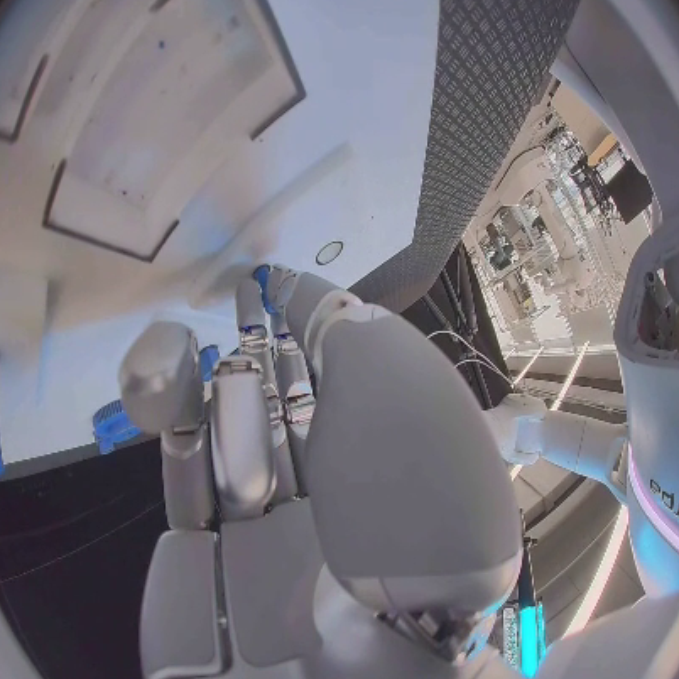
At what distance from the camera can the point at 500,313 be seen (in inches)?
131.96

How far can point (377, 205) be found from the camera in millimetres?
148

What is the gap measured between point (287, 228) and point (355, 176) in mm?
44

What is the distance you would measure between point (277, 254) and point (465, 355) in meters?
0.65

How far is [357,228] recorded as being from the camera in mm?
160

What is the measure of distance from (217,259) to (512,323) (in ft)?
14.35

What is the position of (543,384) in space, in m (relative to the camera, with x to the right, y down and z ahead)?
(3.782, 0.597, 3.187)

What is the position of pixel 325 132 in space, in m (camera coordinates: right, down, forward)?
(-0.006, -0.070, 0.082)

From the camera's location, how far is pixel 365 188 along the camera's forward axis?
0.13 metres

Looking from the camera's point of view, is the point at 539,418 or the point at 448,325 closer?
the point at 539,418

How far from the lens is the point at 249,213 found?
0.303ft

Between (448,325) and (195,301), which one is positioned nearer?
(195,301)

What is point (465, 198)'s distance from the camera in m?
0.20

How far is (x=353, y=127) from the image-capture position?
87 mm

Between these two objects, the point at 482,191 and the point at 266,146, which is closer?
the point at 266,146

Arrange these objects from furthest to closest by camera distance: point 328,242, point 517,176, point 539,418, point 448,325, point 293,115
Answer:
point 517,176, point 448,325, point 539,418, point 328,242, point 293,115

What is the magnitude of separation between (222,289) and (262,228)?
0.04 meters

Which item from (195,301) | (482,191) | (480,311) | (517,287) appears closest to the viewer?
(195,301)

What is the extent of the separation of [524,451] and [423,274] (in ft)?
1.17

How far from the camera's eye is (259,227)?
0.10 meters

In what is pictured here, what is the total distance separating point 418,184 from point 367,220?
0.05 meters

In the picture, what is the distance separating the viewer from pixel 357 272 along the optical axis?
0.23 metres

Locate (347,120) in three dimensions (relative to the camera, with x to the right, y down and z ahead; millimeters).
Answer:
(3, -76, 82)
